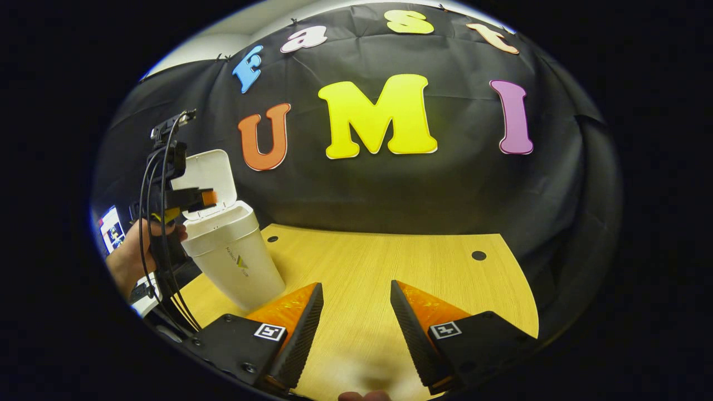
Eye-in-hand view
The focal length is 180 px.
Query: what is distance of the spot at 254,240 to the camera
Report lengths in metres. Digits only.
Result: 0.335
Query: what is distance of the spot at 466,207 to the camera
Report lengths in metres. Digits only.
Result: 0.521
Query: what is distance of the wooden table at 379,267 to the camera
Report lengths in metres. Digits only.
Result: 0.508
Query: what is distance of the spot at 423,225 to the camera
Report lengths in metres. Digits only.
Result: 0.614
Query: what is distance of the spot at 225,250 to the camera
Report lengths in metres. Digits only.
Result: 0.280
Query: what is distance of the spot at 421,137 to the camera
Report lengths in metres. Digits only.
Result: 0.448
